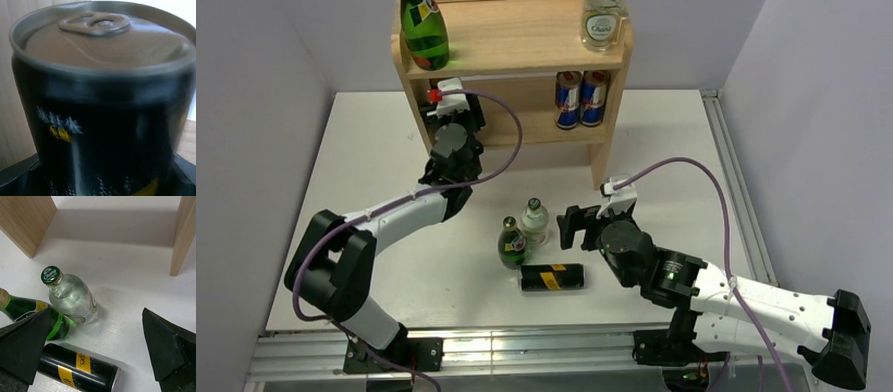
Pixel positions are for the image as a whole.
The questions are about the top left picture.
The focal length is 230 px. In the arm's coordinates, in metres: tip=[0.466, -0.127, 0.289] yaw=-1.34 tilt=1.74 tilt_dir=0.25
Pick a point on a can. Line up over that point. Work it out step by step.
Can: at (109, 123)
Spot straight below the gripper: (104, 194)
Offset right in the picture ≈ -0.004 m
Offset up in the picture ≈ -0.051 m (measured parallel to the ground, though from here the point appears above the landing spot)
Picture right, in the arm's axes = (cos(yaw), sin(yaw)) = (cos(-1.34), sin(-1.34)) = (0.229, -0.973)
Picture up, in the arm's axes = (-sin(yaw), cos(yaw)) = (0.973, 0.229)
Move = offset right · picture right + offset up · picture up = -0.004 · (0.229, -0.973) + (-0.051) · (0.973, 0.229) = (-0.051, -0.008) m
Target = tip + move = (0.466, -0.127) + (-0.051, -0.008) = (0.415, -0.135) m
Length of the move = √((-0.051)² + (-0.008)²) = 0.052 m
Lined up before the move (within 0.02 m)? 0.052 ≥ 0.02, so no
